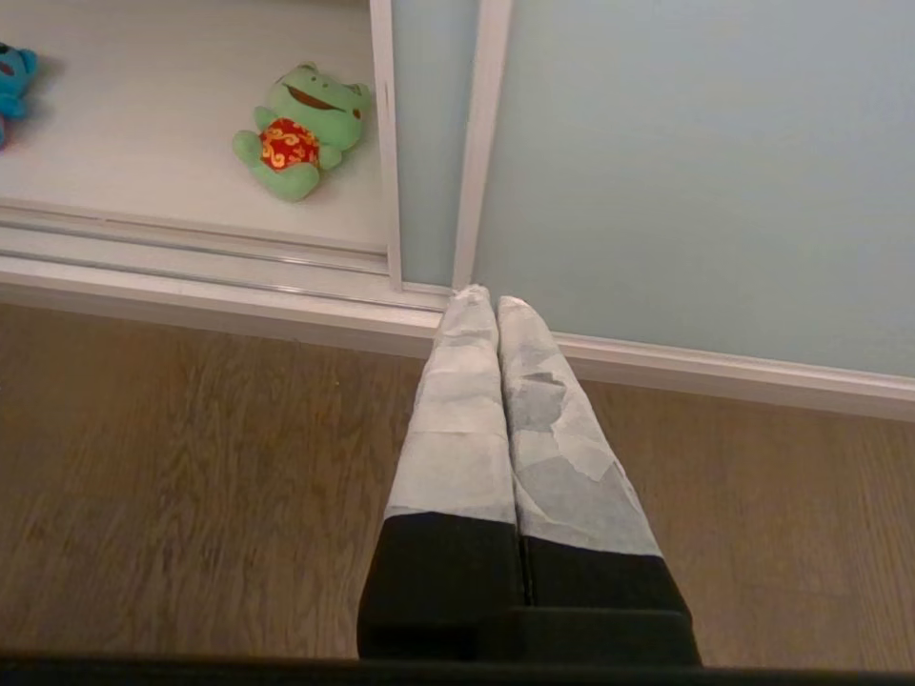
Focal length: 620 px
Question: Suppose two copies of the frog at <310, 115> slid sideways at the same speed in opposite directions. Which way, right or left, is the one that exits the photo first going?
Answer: Left

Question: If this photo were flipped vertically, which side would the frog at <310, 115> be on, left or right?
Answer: Left

